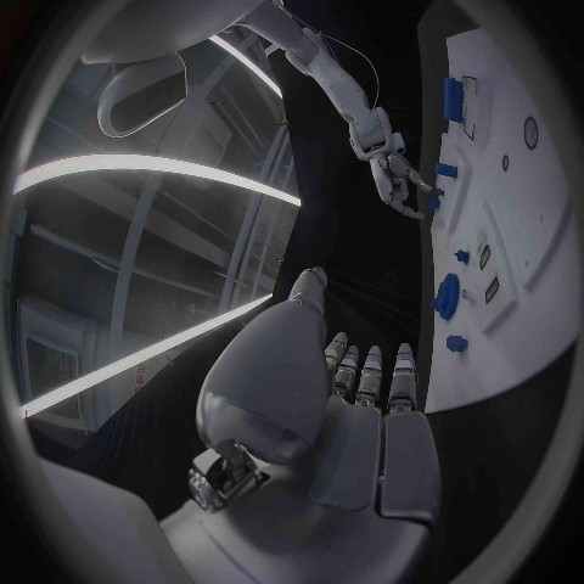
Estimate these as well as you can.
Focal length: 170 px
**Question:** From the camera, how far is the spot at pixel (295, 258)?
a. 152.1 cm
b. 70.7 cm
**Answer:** a. 152.1 cm

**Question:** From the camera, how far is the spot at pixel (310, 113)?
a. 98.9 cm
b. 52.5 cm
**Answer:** a. 98.9 cm

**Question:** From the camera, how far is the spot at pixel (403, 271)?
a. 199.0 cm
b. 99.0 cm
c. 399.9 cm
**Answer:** b. 99.0 cm

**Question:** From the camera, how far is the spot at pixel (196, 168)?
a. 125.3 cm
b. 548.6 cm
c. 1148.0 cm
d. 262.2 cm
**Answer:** a. 125.3 cm

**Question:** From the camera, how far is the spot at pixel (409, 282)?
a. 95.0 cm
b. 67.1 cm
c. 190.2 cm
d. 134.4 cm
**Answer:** a. 95.0 cm

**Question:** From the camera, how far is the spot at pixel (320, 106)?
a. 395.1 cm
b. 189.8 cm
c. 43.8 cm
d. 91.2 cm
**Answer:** d. 91.2 cm

